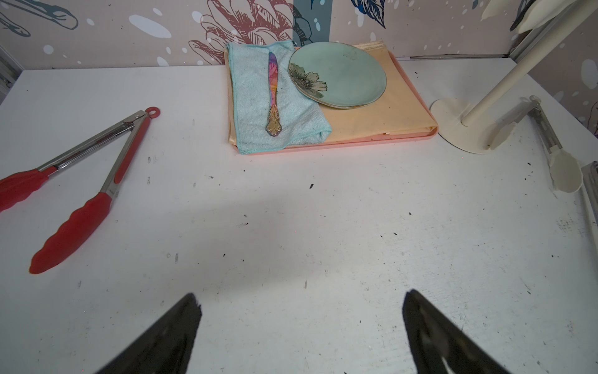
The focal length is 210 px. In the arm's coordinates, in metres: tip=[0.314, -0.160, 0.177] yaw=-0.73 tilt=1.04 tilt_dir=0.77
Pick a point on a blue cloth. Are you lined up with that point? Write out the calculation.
Blue cloth: pixel (306, 126)
Going straight down, the gripper lands at: (279, 315)
Error right in the image ≈ 0.029 m
Error up in the image ≈ 0.234 m
Image right, in the arm's axes = (cos(yaw), sin(yaw)) = (cos(-0.73), sin(-0.73)) = (0.745, -0.667)
Image up, in the arm's axes = (-sin(yaw), cos(yaw)) = (0.667, 0.745)
Move = error right × image right + error up × image up = 0.029 × (0.745, -0.667) + 0.234 × (0.667, 0.745) = (0.178, 0.155) m
Target = tip + move = (0.314, -0.160) + (0.178, 0.155) = (0.492, -0.005) m
Distance to move = √(0.178² + 0.155²) = 0.236 m
Lined up (within 0.02 m)? 0.236 ≥ 0.02, so no
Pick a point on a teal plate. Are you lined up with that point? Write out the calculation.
Teal plate: pixel (337, 74)
Going straight down, the gripper lands at: (279, 315)
Error right in the image ≈ 0.102 m
Error up in the image ≈ 0.407 m
Image right, in the arm's axes = (cos(yaw), sin(yaw)) = (cos(-0.73), sin(-0.73)) = (0.745, -0.667)
Image up, in the arm's axes = (-sin(yaw), cos(yaw)) = (0.667, 0.745)
Move = error right × image right + error up × image up = 0.102 × (0.745, -0.667) + 0.407 × (0.667, 0.745) = (0.347, 0.235) m
Target = tip + move = (0.314, -0.160) + (0.347, 0.235) = (0.661, 0.075) m
Distance to move = √(0.347² + 0.235²) = 0.419 m
Lined up (within 0.02 m)? 0.419 ≥ 0.02, so no
